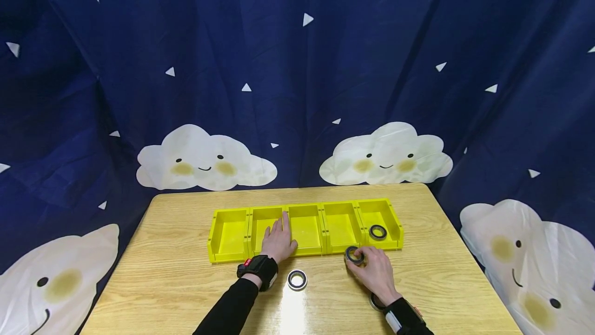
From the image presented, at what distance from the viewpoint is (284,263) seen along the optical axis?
0.62 m

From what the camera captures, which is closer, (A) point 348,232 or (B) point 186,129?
(B) point 186,129

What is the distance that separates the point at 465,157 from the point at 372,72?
0.41m

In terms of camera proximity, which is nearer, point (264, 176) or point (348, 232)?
point (348, 232)

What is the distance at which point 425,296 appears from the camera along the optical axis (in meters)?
0.55

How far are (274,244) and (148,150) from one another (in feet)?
1.53

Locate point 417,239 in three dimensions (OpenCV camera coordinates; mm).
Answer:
(355, 234, 646)

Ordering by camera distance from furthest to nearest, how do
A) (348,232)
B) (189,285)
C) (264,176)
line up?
(264,176) > (348,232) > (189,285)

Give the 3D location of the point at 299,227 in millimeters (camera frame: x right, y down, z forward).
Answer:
(13, 209, 691)

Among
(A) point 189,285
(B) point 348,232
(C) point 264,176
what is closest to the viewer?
(A) point 189,285

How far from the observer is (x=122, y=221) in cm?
63.1

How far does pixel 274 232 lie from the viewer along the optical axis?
599 millimetres

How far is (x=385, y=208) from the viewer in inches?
26.75

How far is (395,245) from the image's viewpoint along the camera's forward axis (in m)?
0.62

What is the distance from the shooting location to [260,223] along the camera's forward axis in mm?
708

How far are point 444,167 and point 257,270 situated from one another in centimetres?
72.1

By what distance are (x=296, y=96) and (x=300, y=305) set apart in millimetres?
561

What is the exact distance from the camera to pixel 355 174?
0.78m

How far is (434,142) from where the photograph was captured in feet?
2.23

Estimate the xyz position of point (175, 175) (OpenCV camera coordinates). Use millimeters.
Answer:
(-398, 29, 740)

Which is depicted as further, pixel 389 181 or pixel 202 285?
pixel 389 181

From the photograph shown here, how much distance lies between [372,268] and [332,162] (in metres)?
0.36

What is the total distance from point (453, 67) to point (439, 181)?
44.7 cm
